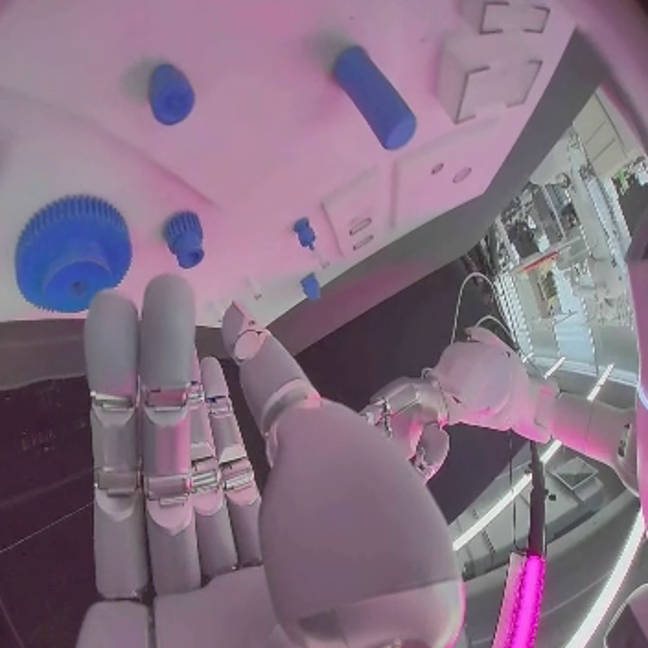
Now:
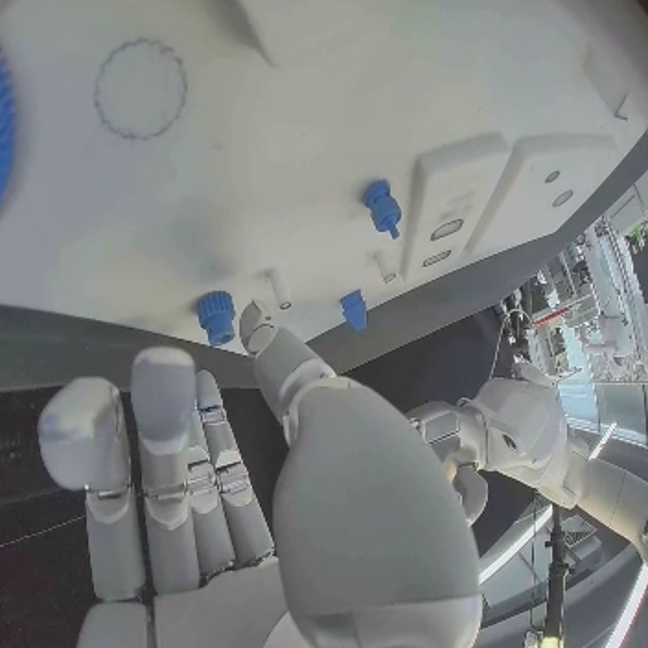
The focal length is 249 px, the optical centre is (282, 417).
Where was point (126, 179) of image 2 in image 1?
[168, 254]
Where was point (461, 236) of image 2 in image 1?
[375, 225]
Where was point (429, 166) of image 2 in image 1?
[328, 203]
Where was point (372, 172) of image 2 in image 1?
[293, 216]
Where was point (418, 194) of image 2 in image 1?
[328, 217]
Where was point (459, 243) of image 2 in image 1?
[378, 229]
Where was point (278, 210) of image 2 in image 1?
[243, 248]
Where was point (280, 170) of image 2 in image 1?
[241, 233]
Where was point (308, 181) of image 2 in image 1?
[257, 232]
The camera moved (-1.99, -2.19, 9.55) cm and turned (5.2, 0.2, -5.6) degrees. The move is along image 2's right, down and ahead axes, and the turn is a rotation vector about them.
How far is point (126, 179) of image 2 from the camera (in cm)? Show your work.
Same point in image 1: (168, 254)
Lens distortion: too large to triangulate
Depth by eye ≈ 5.4 cm
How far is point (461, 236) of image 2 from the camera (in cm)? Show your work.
Same point in image 1: (375, 225)
Lens distortion: too large to triangulate
Depth by eye ≈ 13.5 cm
